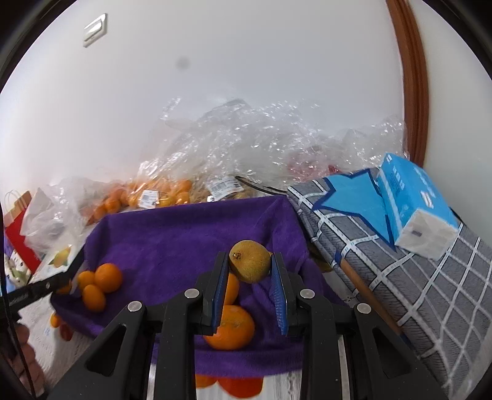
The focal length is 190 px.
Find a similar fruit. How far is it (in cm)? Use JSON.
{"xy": [234, 334], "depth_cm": 12.0}
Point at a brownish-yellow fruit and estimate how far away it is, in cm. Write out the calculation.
Position in the image: (248, 257)
Opposite edges: (249, 240), (249, 283)
Apparent span = 283 - 240 = 43 px
Actual span ≈ 2.7 cm
Depth = focal length · actual span / apparent span = 190 · 2.7 / 43 = 11.9 cm
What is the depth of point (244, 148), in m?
0.351
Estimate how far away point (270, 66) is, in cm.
30.7
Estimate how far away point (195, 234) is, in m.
0.262
